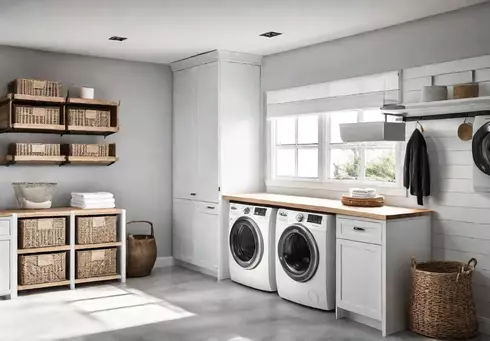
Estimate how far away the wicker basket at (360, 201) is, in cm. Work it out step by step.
Edges: (341, 201), (384, 201)
Real span: about 35.9 cm
Span in the image = 384 - 341 = 43 px
Focal length: about 550 px
Distance = focal length * real span / span in the image = 550 * 35.9 / 43 = 459.2 cm
